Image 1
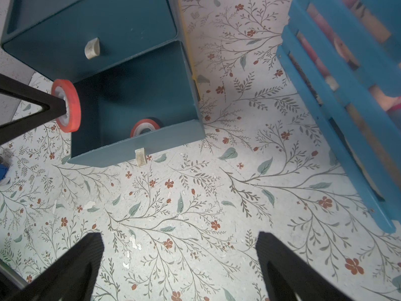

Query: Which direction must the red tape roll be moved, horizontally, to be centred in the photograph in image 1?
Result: right
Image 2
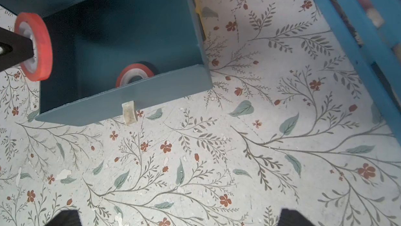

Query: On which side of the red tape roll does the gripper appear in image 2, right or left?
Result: right
